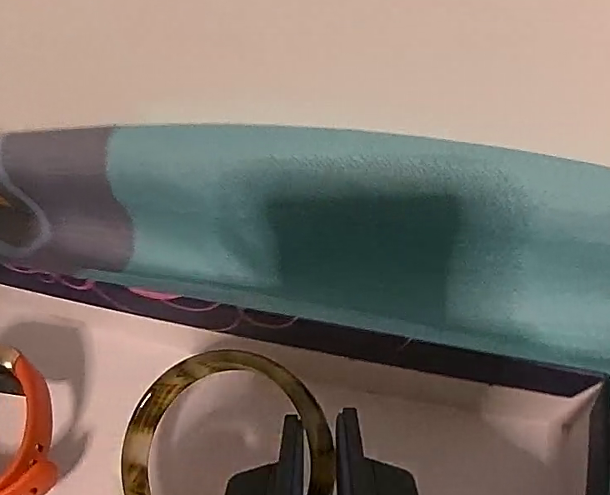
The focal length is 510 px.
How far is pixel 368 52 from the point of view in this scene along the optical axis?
0.168 metres

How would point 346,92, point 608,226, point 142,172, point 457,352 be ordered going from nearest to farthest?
point 457,352 → point 608,226 → point 346,92 → point 142,172

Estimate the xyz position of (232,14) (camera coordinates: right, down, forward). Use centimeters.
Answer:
(-2.7, -8.6, 17.4)

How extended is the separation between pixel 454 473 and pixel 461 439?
0.036ft

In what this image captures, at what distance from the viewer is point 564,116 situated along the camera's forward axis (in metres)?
0.157

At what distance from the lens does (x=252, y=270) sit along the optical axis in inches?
8.85

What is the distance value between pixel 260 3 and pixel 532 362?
0.481ft

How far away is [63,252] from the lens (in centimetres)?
26.5

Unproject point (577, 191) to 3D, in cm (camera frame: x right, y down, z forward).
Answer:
(9.4, -2.2, 15.9)

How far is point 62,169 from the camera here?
0.755 feet

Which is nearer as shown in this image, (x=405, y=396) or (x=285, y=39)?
(x=405, y=396)

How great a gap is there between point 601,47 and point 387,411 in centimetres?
13.6

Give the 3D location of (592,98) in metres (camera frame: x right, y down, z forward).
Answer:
(0.096, -0.053, 0.149)

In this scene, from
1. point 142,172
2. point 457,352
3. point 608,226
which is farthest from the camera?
point 142,172

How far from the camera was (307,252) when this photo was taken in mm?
209

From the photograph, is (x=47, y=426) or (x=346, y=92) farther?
(x=346, y=92)

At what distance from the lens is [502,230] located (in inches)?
6.77

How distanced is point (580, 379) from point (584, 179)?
2.94 inches

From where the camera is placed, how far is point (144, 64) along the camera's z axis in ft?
0.656

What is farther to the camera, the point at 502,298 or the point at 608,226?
the point at 502,298

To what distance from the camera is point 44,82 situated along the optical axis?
0.728 ft

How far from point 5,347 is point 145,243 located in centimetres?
10.5
